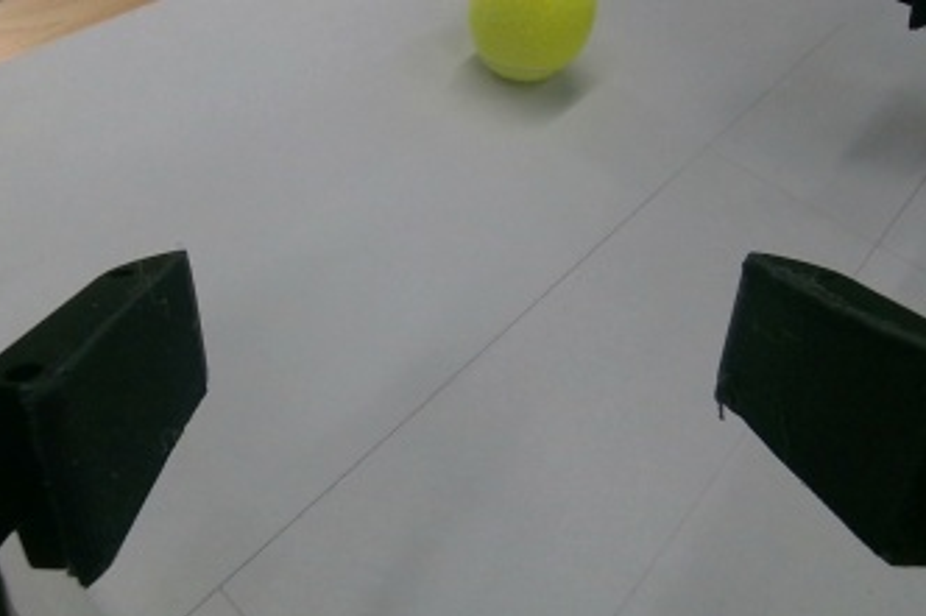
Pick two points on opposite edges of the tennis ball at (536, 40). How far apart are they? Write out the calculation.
True size ≈ 5.7 cm
Opposite edges: (475, 40), (587, 40)
Size in the image = 587 − 475 = 112 px
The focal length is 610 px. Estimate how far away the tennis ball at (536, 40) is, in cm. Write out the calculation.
Distance from the camera = focal length × true size ÷ size in the image = 610 × 5.7 ÷ 112 = 31.0 cm
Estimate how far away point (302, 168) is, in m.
0.287
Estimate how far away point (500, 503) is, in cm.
20.3
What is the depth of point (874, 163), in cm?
32.1
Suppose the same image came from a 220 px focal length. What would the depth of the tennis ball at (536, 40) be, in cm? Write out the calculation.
Distance from the camera = focal length × true size ÷ size in the image = 220 × 5.7 ÷ 112 = 11.2 cm
